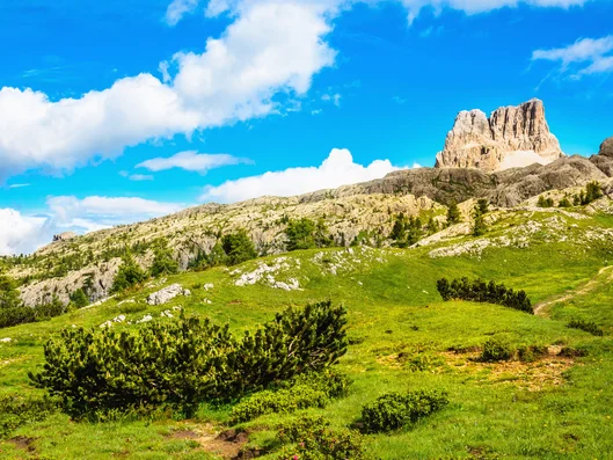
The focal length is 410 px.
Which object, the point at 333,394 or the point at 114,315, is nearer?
the point at 333,394

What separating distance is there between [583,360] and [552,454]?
15.4 metres

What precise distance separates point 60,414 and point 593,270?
85.6 m

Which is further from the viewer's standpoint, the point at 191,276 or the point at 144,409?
the point at 191,276

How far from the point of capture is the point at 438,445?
14965 mm

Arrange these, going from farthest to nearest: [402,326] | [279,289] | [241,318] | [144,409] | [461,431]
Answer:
[279,289]
[241,318]
[402,326]
[144,409]
[461,431]

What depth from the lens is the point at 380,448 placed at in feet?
50.8

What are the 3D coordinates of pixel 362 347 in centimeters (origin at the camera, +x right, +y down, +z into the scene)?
(546, 1149, 3957)

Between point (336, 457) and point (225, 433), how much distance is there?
8.56 meters

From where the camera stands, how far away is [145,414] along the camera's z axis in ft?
75.0

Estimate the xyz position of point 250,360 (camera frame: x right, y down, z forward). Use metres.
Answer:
(-3.26, 7.75, 24.10)

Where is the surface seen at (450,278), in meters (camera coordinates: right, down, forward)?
(27.58, 9.44, 77.11)

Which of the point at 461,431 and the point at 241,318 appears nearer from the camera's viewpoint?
the point at 461,431

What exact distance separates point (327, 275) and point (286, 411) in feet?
166

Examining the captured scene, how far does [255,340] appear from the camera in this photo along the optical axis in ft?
79.4

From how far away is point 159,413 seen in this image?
23.2 m

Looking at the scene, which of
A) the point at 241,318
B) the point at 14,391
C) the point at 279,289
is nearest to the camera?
the point at 14,391

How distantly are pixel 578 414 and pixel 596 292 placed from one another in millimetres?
50235

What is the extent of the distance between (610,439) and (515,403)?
5.42 meters

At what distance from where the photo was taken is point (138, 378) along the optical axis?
22.2m

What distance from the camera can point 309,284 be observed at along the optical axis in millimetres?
69629

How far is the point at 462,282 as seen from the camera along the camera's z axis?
57.2 metres

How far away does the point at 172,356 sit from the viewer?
22924mm
